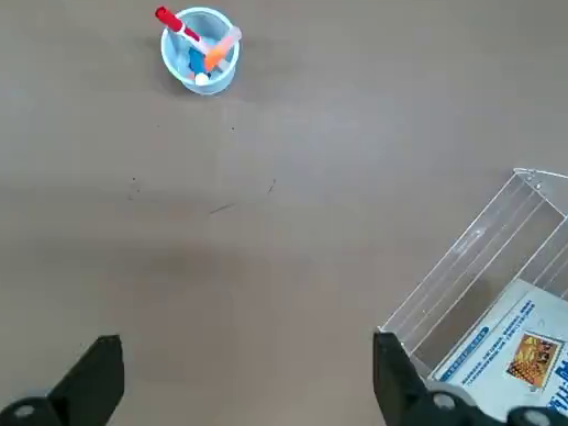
Still short of the blue-and-white book at column 549, row 361 after the jaws advance 680 millimetres straight ahead? (yes/no)
no
What left-right shift would put the TCP in line with the blue-and-white book at column 549, row 361? [mm]
304 millimetres to the right or so.
